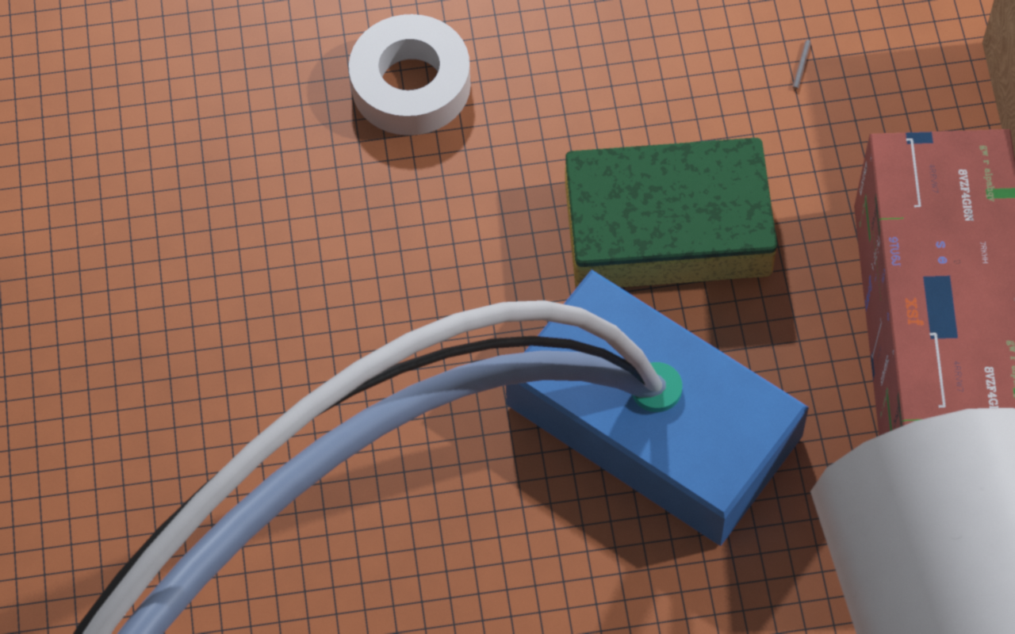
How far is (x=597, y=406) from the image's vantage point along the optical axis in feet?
3.792

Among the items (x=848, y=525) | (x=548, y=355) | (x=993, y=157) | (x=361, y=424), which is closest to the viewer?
(x=848, y=525)

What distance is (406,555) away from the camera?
116.2 centimetres

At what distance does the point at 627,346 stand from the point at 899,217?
161 mm

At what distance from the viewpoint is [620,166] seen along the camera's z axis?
1223mm

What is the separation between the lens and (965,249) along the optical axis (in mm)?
1151

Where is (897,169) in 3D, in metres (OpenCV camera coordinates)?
(0.186, -0.071, 1.172)

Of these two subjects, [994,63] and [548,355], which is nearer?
[548,355]

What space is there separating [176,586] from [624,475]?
1.040ft

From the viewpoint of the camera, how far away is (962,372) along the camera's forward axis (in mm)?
1122

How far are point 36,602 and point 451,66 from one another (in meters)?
0.345

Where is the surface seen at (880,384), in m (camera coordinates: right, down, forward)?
(0.179, 0.032, 1.175)

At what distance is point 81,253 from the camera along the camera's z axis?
124.1 cm

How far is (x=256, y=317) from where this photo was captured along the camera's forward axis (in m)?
1.223

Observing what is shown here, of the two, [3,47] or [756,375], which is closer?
[756,375]

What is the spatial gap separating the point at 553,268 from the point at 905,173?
0.183 metres

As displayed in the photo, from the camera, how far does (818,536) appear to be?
1163mm
